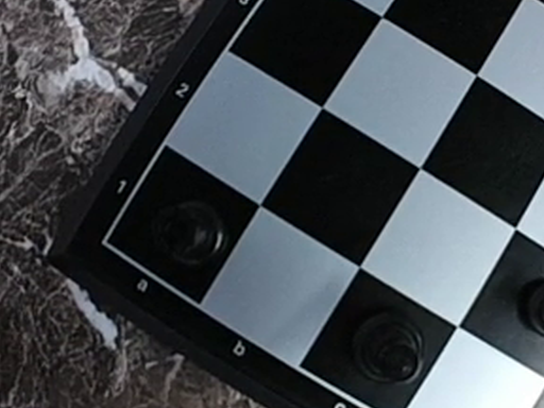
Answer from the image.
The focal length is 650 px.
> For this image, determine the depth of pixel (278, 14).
I'd estimate 17.9 centimetres.
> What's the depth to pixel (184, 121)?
About 17.9 centimetres from the camera.
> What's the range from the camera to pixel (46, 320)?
It's roughly 19.5 centimetres from the lens.
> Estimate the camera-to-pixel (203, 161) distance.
Pixel (203, 161) sits about 17.8 centimetres away.
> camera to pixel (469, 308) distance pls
I'd say 16.9 centimetres.
